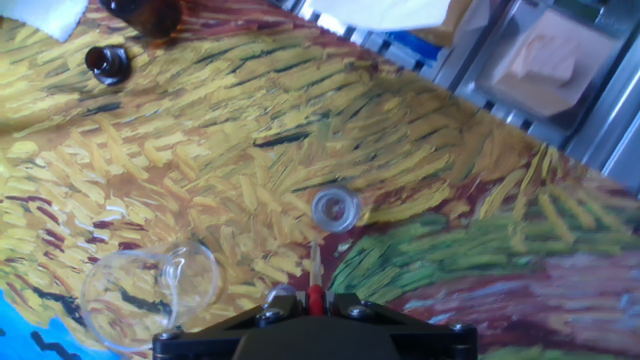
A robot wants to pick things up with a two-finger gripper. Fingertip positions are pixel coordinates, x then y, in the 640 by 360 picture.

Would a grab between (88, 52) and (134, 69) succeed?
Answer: Yes

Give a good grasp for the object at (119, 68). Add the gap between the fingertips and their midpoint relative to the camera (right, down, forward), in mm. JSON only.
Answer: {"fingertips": [[80, 62], [139, 62]], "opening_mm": 70, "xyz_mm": [-232, -124, 494]}

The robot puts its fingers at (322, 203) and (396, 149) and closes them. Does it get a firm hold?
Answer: No

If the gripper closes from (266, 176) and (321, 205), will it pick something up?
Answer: No

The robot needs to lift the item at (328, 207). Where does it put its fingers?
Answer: [[324, 178], [351, 239]]

